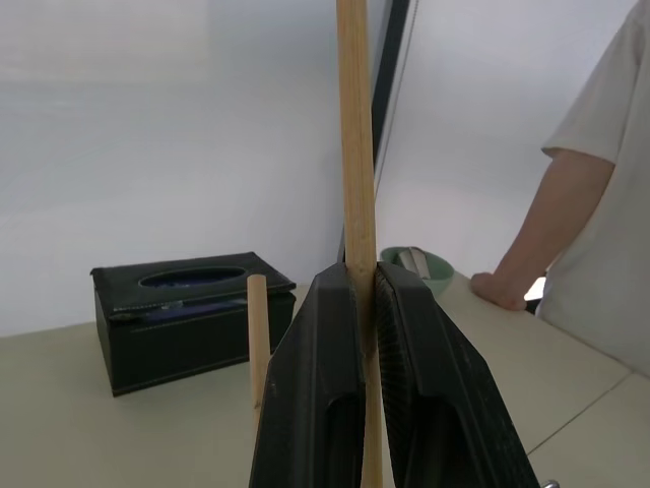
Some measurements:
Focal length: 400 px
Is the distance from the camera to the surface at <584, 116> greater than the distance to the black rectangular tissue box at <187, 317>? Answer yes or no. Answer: Yes.
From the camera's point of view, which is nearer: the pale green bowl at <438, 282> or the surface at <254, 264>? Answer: The surface at <254, 264> is closest.
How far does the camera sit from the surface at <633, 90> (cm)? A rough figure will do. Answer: 59 centimetres.
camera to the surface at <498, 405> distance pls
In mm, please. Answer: 61 millimetres, roughly.
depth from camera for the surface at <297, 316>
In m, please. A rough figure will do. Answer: The depth is 0.07 metres.
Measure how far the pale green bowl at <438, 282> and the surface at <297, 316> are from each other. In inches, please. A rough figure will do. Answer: It comes to 23 inches.
